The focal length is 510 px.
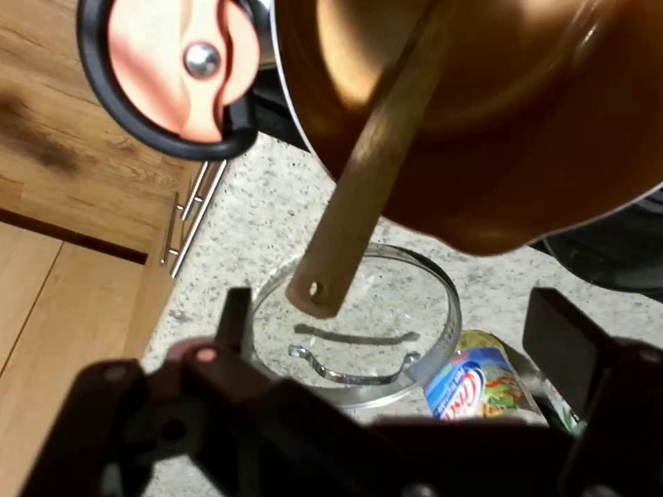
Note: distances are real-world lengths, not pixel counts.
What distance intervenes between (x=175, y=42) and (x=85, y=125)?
123.5cm

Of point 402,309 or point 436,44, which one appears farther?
point 402,309

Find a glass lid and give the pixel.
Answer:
(454, 311)

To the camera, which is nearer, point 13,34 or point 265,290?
point 265,290

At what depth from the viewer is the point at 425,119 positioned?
0.36 metres

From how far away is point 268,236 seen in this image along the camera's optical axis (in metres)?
0.47

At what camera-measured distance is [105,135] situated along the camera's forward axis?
4.123 feet

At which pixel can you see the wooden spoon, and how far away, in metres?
[374, 155], 0.229 metres

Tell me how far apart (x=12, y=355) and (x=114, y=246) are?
50.7 cm

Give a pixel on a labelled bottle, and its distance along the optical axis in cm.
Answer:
(469, 389), 52.9 cm

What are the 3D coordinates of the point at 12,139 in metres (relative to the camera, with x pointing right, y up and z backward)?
(-0.807, 0.278, -1.229)

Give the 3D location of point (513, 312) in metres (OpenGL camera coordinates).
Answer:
(0.198, -0.070, -0.574)

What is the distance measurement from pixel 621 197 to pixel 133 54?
0.775 feet

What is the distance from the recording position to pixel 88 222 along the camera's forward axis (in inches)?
54.61

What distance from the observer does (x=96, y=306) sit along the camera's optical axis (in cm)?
118.6

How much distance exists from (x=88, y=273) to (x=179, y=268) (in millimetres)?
893

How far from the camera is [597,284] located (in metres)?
0.47

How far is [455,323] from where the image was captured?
0.55 metres

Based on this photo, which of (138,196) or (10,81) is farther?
(138,196)

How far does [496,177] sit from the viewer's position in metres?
0.32
